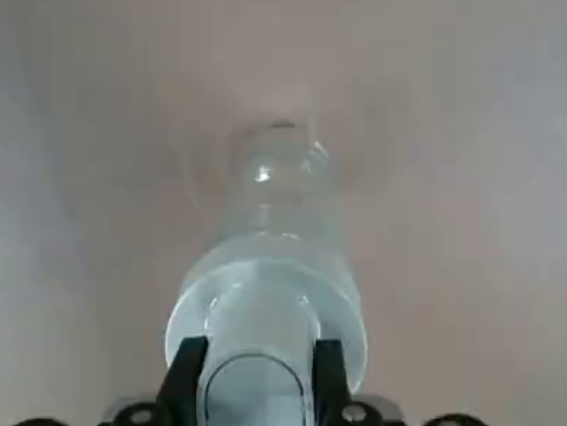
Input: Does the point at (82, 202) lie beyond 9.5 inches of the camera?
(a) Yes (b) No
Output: a
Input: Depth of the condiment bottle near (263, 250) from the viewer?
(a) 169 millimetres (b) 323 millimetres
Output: a
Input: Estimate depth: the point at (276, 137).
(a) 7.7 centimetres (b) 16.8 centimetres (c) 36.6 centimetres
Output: c
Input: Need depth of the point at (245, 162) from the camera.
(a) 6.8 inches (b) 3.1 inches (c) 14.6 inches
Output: c
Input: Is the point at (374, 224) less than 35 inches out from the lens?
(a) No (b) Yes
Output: b
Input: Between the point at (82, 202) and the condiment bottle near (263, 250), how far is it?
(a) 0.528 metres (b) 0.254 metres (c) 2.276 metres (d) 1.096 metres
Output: b
